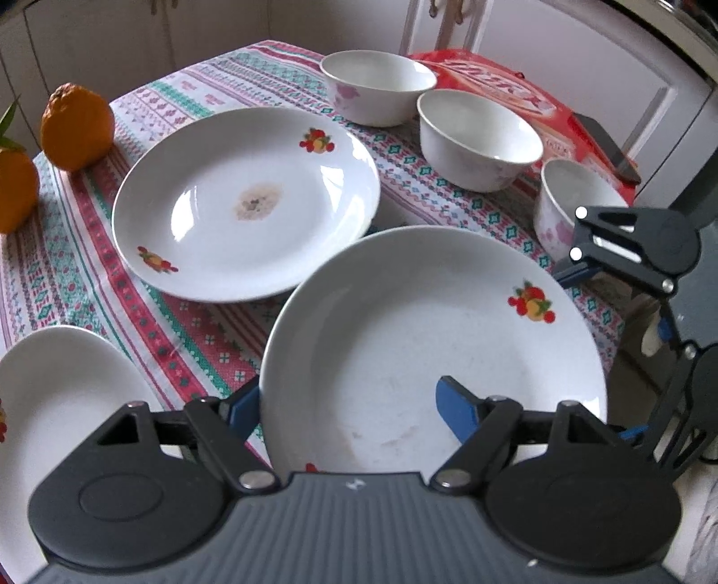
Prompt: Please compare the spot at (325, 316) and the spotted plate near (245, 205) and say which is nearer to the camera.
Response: The spot at (325, 316) sits closer.

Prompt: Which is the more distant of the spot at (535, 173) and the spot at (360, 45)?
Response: It would be the spot at (360, 45).

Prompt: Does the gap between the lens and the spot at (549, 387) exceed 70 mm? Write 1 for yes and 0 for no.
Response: 1

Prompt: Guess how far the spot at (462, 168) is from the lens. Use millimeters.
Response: It's about 225 mm away.

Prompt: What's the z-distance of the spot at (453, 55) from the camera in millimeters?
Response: Roughly 461 mm.

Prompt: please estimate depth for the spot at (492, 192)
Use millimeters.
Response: I'd estimate 261 mm.

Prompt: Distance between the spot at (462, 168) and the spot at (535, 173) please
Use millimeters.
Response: Somewhere around 122 mm.

